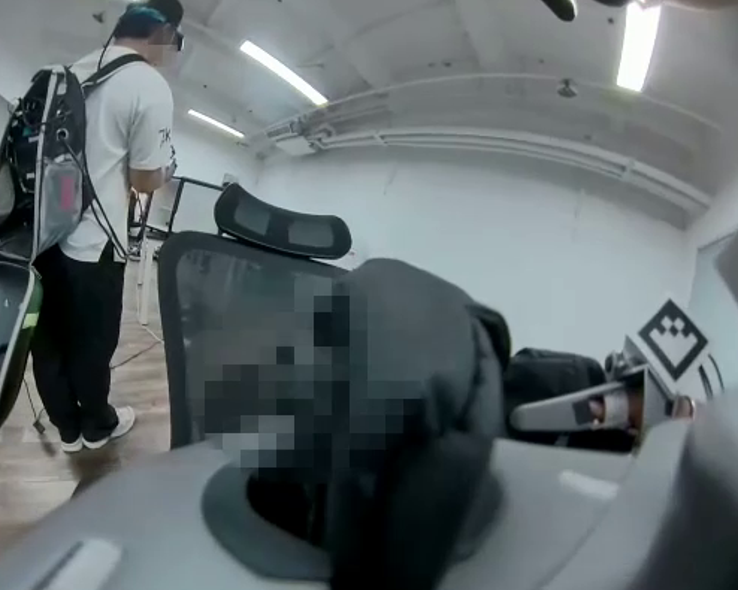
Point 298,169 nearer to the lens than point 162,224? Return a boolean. false
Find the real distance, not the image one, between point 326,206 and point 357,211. 2.3 feet
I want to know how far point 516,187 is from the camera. 7.7 feet
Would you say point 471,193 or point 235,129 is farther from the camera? point 235,129
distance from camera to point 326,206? 12.3 feet
